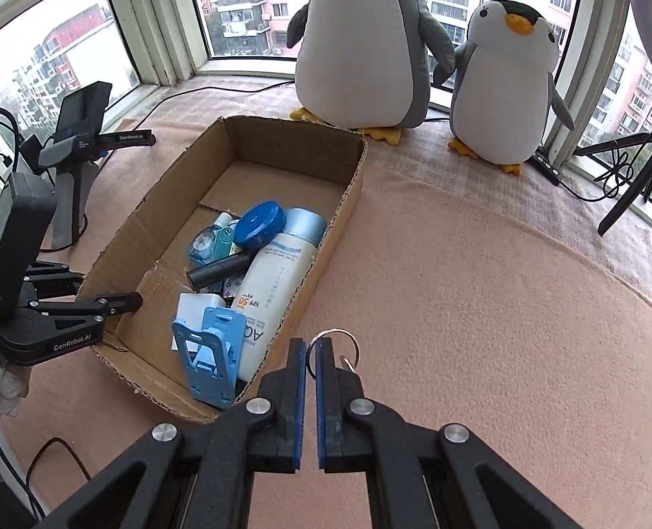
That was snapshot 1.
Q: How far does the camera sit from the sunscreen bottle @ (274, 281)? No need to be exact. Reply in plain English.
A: The depth is 219 mm.
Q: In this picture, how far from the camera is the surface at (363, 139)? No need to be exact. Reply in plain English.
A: Roughly 256 mm from the viewpoint.
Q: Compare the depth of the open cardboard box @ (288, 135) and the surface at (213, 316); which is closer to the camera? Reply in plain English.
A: That would be the surface at (213, 316).
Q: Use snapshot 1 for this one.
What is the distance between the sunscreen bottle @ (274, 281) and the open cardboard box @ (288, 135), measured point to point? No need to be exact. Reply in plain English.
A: It comes to 162 mm.
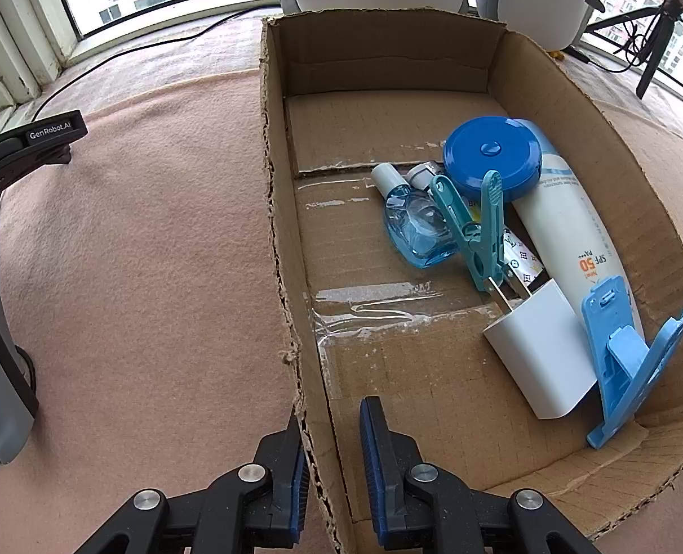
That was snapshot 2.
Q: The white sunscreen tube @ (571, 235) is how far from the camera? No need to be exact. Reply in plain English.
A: About 134 mm from the camera.
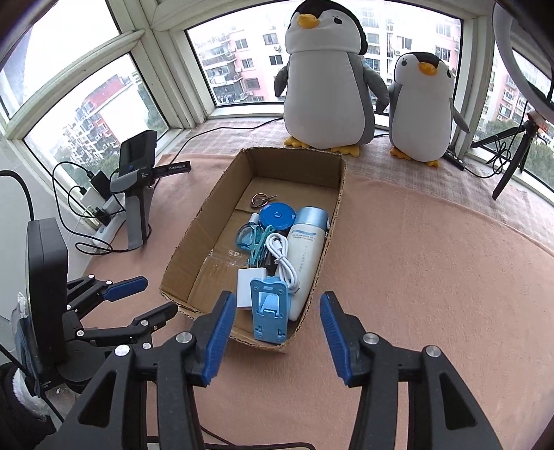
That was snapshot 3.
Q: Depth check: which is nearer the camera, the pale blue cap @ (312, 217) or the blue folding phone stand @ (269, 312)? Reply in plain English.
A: The blue folding phone stand is in front.
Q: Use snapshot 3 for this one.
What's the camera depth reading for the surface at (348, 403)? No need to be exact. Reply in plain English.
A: The depth is 170 mm.
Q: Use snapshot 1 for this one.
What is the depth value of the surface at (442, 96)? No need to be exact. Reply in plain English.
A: Depth: 391 mm.
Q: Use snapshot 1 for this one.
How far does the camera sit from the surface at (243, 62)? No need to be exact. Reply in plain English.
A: Approximately 484 mm.
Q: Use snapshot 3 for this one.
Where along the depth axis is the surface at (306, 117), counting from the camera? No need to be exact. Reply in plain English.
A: Maybe 361 mm.
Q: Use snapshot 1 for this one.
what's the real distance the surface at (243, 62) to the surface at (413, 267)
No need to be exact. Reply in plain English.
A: Looks like 517 mm.
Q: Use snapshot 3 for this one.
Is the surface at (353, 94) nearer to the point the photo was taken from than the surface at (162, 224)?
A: Yes
